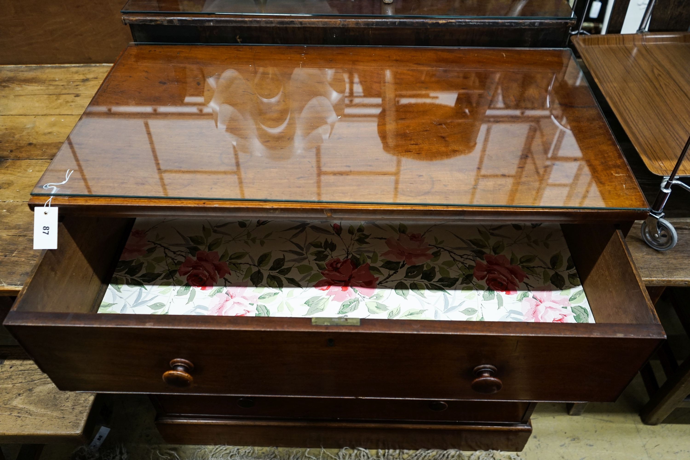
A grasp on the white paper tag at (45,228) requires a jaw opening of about 3.6 centimeters.
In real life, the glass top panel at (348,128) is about 89.3 centimeters long.
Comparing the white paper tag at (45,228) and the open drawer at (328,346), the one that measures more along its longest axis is the open drawer.
